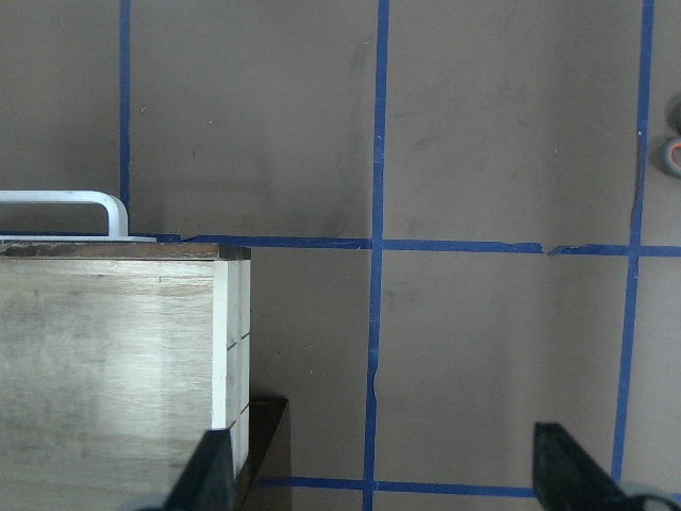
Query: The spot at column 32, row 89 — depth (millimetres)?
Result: Looks like 466 millimetres.
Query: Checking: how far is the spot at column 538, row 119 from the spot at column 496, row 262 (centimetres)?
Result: approx 13.4 centimetres
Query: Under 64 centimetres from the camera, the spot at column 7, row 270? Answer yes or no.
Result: Yes
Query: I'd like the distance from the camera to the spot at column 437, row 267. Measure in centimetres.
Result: I'd estimate 46.3 centimetres.
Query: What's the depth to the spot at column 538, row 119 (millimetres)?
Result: I'd say 446 millimetres.
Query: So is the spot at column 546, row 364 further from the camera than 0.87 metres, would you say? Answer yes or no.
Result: No
